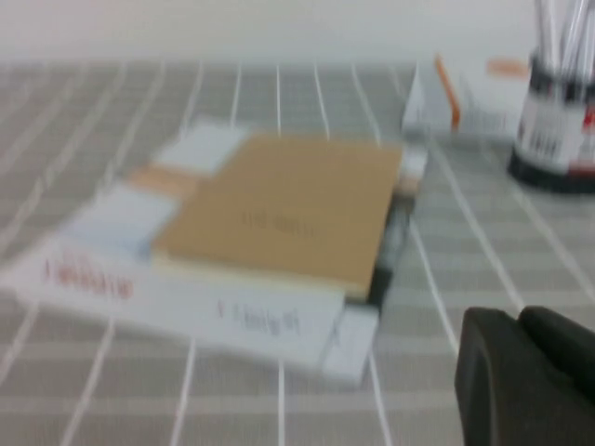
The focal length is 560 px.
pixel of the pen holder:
558,149
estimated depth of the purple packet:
no purple packet in view
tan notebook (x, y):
288,209
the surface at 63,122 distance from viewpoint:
22.9 inches
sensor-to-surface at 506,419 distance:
2.8 inches
